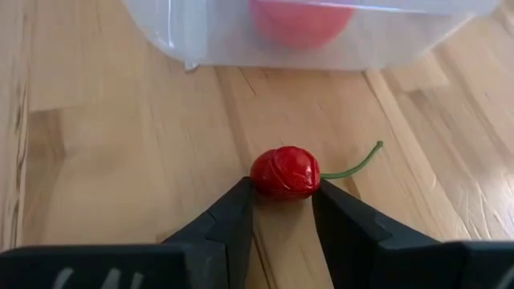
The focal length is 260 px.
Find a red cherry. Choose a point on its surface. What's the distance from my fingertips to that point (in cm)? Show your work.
Where the fingertips would meet: pixel (286, 190), depth ≈ 10.9 cm
Red cherry: pixel (285, 170), depth ≈ 9.2 cm
Ahead = object depth - fingertip depth = 9.2 - 10.9 = -1.7 cm
Right of the fingertips ≈ -0.2 cm
Down from the fingertips ≈ -1.0 cm
Total distance = √(ahead² + right² + down²) = √((-1.7)² + (-0.2)² + (-1.0)²) = 2.0 cm
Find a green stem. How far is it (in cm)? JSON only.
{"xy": [354, 169], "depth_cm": 12.1}
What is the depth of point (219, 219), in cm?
7.0
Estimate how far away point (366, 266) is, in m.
0.063
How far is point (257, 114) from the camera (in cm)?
12.6
